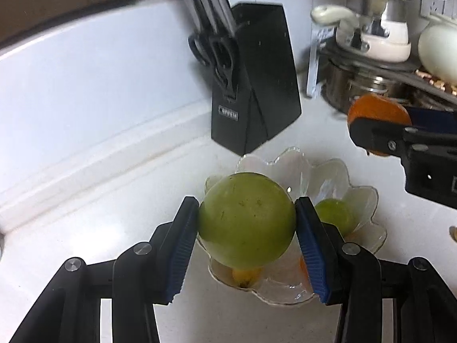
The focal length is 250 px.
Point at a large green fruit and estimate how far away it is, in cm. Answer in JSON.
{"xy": [248, 215], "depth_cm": 9.6}
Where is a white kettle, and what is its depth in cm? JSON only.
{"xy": [445, 40], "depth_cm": 31.6}
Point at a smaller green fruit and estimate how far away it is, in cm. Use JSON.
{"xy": [334, 211], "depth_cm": 23.9}
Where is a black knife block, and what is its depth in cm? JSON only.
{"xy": [265, 105], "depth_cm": 38.1}
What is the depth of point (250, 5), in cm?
33.2
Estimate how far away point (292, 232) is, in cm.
10.6
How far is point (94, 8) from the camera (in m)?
0.26
